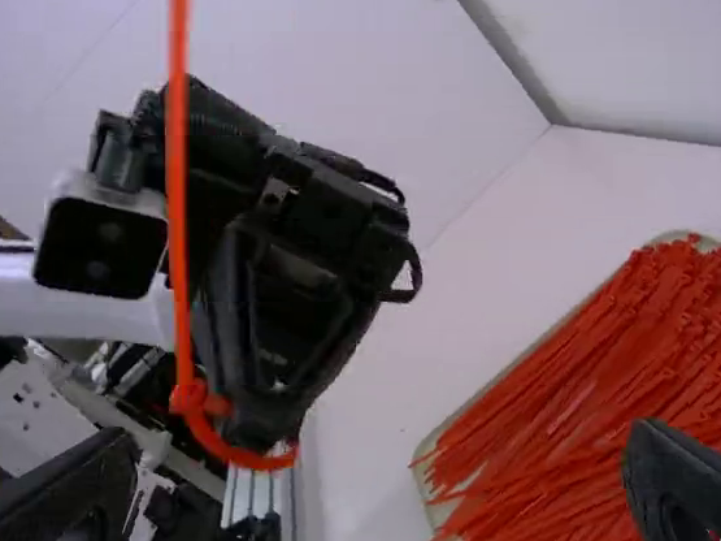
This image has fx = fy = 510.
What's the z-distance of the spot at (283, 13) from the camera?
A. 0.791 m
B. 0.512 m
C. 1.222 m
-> A
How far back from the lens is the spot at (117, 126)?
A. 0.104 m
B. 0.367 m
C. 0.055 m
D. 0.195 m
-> D
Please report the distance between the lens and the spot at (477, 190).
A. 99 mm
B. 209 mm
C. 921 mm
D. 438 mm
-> C
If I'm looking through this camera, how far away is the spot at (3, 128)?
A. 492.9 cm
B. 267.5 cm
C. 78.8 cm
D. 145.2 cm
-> C
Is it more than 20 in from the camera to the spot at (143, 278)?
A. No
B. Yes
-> A
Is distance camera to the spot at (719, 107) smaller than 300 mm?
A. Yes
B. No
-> B
